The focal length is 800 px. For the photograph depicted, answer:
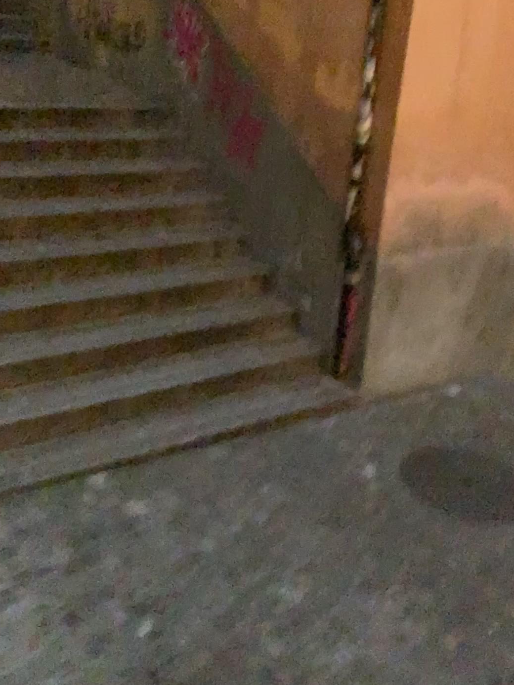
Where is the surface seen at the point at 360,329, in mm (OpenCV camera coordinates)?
(625, -82, 4824)

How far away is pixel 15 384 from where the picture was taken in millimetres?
4189

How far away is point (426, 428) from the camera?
458 cm

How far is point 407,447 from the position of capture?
4364mm

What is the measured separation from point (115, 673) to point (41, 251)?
2679mm

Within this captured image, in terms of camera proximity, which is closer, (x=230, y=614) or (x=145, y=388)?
(x=230, y=614)

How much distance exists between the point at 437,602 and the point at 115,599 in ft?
4.20

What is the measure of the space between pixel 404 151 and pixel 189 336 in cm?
168

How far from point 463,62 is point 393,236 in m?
1.06

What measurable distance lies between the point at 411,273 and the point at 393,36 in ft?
4.65

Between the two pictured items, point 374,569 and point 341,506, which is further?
point 341,506

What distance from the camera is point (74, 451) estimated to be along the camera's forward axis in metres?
4.02

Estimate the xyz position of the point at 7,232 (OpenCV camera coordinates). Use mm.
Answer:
(-1520, -673, 4910)

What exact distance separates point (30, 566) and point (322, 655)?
3.96ft

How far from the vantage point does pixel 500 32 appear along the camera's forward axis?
177 inches

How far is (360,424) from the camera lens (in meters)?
4.59

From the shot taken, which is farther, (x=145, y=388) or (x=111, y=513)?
(x=145, y=388)

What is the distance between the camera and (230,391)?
4.60 metres

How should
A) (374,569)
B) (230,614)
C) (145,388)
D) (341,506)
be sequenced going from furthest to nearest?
1. (145,388)
2. (341,506)
3. (374,569)
4. (230,614)

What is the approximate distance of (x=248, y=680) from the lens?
2.83 metres

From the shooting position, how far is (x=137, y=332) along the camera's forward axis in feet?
15.0

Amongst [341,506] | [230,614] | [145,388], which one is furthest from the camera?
[145,388]

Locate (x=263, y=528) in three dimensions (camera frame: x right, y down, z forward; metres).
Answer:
(0.03, 0.83, 3.63)
